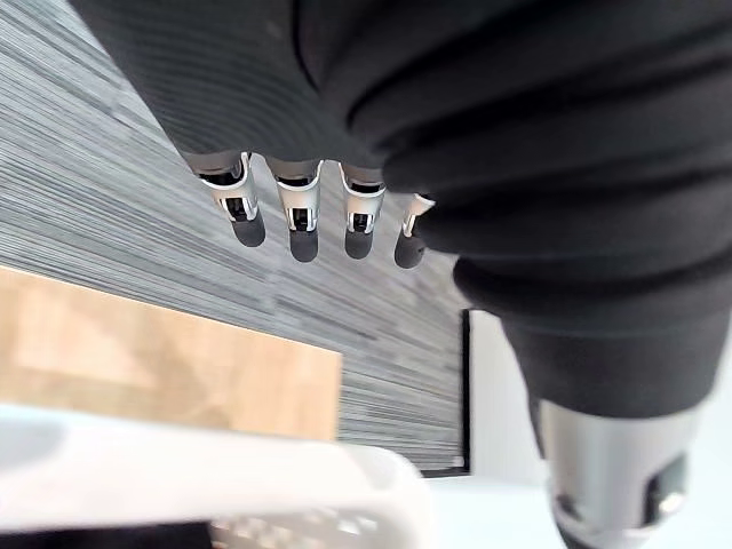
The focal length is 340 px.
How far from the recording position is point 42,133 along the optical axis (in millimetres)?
515

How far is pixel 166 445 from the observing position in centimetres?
6.9

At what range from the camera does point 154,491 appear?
0.066 metres

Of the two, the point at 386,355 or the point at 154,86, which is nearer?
the point at 154,86

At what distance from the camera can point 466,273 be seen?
70 mm

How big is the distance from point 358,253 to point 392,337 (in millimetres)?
885

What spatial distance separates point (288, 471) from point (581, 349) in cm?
6.6

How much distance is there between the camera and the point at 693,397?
6.2 cm

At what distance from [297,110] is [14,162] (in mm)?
663

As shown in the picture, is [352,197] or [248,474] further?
[352,197]

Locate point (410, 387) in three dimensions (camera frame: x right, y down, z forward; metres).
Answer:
(0.111, 0.329, 1.109)

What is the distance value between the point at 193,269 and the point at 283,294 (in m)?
0.199

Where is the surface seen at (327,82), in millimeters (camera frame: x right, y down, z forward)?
(-8, -35, 60)

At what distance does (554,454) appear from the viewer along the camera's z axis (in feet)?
0.273

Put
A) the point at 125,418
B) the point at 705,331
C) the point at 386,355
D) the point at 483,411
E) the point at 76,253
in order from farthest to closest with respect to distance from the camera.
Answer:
the point at 483,411 > the point at 386,355 > the point at 76,253 > the point at 125,418 > the point at 705,331

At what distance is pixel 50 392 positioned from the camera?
0.139 metres

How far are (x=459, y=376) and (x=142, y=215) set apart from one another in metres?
1.178

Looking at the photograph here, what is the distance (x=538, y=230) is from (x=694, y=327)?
0.029 m

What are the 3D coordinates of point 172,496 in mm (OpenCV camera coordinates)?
(-40, 42, 68)

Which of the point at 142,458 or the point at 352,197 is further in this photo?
the point at 352,197

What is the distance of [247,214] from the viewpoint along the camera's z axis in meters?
0.153

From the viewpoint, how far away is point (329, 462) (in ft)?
0.282

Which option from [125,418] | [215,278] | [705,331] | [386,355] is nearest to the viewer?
[705,331]
